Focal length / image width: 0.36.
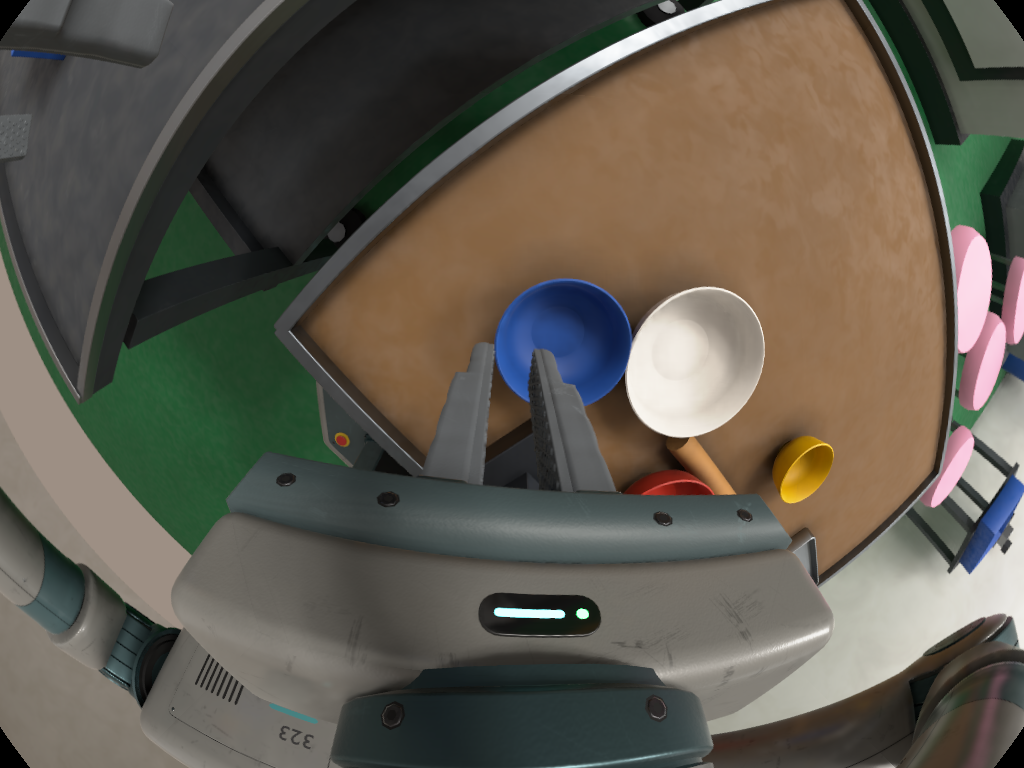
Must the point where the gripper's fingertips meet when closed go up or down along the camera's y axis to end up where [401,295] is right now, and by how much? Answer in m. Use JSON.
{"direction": "up", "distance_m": 0.068}

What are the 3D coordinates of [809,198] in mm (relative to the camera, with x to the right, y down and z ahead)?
(309, -193, 264)

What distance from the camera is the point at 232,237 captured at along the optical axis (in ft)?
1.927

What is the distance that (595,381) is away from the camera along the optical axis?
12.30 inches

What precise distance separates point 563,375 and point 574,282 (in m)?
0.095

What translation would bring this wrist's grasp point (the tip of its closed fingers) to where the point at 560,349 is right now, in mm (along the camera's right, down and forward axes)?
(43, -21, 120)

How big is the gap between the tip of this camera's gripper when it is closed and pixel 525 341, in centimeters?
11.7

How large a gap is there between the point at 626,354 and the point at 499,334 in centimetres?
10.2

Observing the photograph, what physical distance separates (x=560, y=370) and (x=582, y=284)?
91 mm

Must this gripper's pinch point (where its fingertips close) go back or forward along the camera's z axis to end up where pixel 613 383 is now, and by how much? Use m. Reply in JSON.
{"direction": "forward", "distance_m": 0.087}

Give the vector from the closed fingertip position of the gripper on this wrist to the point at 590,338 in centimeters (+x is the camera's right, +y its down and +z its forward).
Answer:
(6.9, -3.0, 11.3)

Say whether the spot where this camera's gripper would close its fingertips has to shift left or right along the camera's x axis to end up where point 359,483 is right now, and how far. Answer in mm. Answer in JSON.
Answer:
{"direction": "left", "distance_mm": 32}

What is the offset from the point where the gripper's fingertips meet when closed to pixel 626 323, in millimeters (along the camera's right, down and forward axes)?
(88, -36, 65)

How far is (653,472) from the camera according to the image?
0.397m

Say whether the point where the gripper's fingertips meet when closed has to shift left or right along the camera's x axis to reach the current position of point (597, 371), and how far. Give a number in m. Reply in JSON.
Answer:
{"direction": "right", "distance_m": 0.075}

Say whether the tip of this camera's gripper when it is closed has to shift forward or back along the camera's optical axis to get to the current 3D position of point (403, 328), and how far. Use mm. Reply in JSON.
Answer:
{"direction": "forward", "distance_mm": 117}

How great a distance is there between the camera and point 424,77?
0.522 meters

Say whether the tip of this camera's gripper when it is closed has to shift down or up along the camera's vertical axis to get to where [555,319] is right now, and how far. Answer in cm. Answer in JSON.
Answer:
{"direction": "up", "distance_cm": 4.6}

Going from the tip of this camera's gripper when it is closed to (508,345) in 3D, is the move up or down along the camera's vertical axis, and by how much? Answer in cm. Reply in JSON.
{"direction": "up", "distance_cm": 2.2}

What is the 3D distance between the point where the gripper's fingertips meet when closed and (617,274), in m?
0.160
